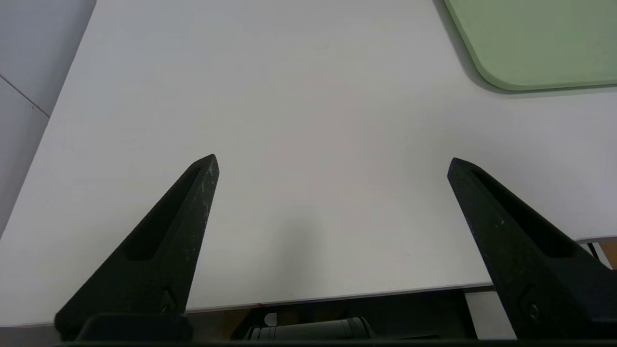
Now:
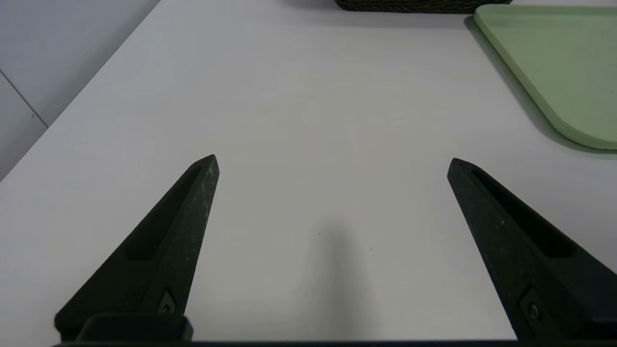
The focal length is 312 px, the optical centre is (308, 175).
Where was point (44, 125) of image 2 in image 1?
[45, 114]
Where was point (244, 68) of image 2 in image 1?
[211, 37]
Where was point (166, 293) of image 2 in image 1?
on the gripper
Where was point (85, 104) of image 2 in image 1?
[75, 90]
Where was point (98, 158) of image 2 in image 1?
[102, 141]
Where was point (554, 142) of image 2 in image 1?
[478, 88]
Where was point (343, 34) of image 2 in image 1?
out of view
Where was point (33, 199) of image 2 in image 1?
[61, 181]
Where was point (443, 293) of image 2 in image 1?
[379, 217]
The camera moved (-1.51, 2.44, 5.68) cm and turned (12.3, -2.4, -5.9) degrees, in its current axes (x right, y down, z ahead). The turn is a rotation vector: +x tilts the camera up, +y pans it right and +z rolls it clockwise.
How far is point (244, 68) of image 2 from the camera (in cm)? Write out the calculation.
Match in image 1: (211, 37)
Lens distortion: small
With the camera's turn undone = (211, 37) rotated by (-12.3, 2.4, 5.9) degrees = (241, 104)
Disparity in y = 104 - 68 = 36 px
Pixels from centre = 104 - 175 = -71 px
Depth = (focal length * move down - pixels from centre * move ahead) / disparity = (312 * 2.44 - (-71) * 5.68) / 36 = (761.28 - (-403.28)) / 36 = 1164.56 / 36 = 32.3 cm
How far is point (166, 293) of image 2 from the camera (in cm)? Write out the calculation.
Match in image 1: it moves with the camera, so can't triangulate
Estimated depth ≈ 7.5 cm
